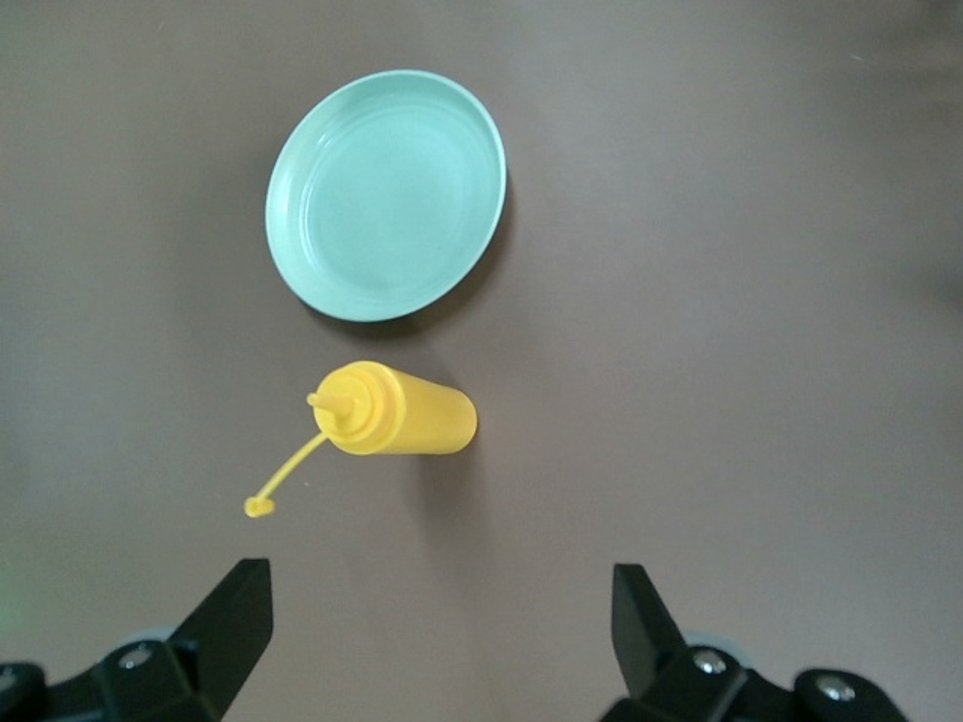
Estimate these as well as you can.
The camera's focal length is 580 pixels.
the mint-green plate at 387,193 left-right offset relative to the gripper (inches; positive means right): -2.5
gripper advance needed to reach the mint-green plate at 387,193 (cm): 31.6
